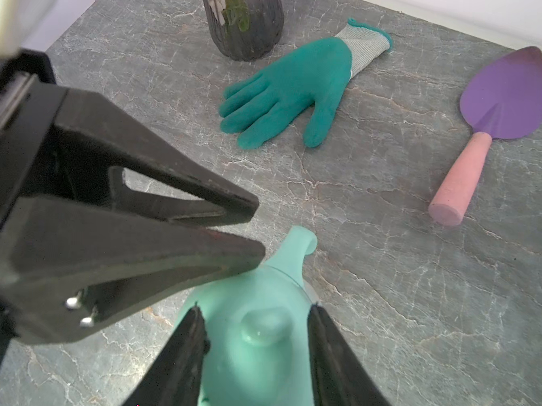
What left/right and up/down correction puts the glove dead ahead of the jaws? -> 2.4 in right, then 1.3 in up
